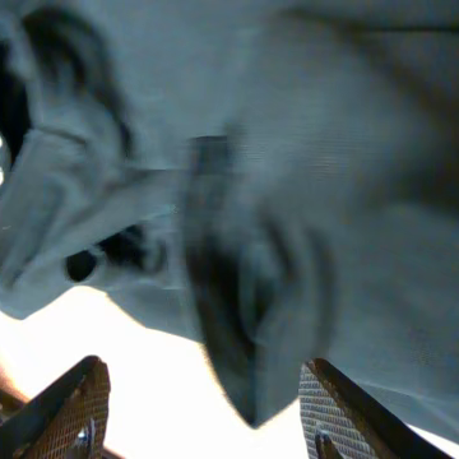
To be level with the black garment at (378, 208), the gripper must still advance 0.041 metres.
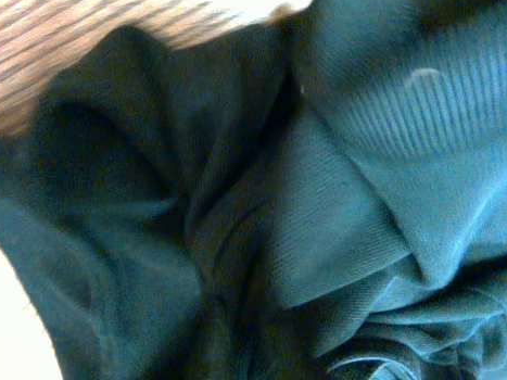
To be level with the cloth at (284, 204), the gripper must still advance 0.022 metres.
